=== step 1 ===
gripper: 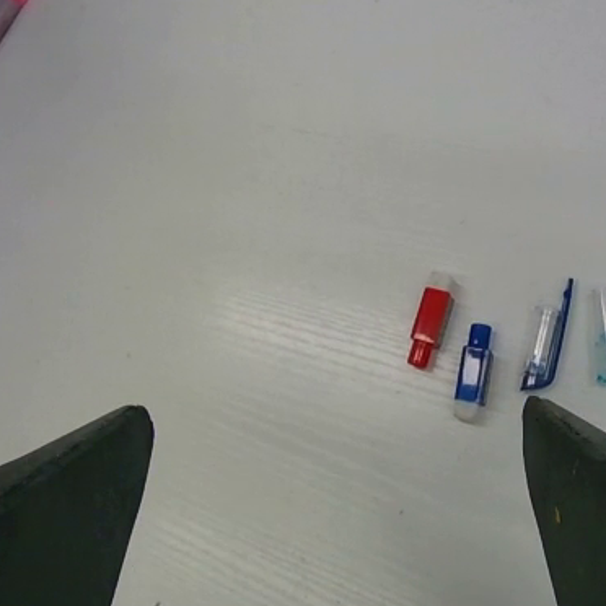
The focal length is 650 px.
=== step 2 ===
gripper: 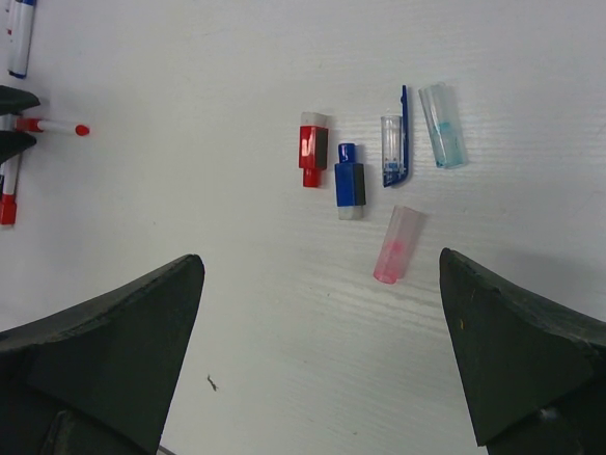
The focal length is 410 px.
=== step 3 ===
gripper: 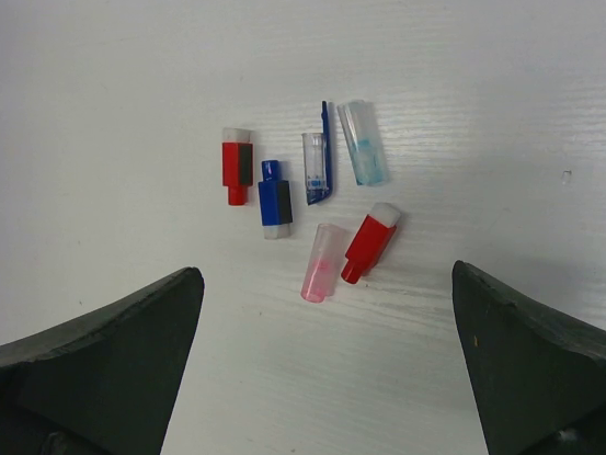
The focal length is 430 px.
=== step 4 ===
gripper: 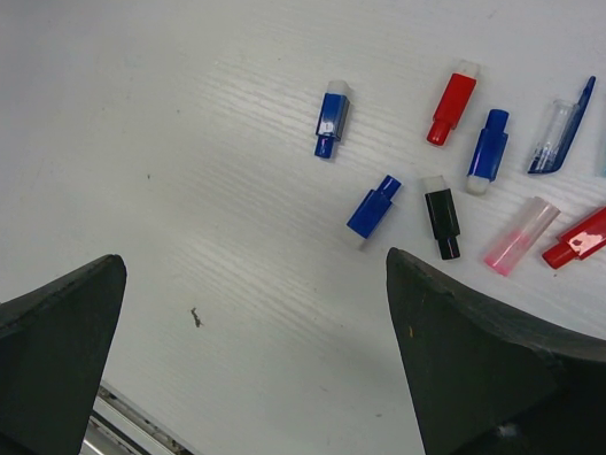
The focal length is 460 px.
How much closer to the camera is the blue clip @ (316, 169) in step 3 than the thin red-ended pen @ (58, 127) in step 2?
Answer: 6.6 in
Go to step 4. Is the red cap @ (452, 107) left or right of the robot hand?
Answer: Right
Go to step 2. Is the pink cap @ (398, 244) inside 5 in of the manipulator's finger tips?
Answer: Yes
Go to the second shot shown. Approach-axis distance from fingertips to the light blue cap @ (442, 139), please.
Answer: 2.5 in
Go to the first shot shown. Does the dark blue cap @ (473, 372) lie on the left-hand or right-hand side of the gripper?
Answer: Right
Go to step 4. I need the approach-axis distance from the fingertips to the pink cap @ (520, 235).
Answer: 1.5 in
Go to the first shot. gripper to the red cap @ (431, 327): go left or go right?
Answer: Right
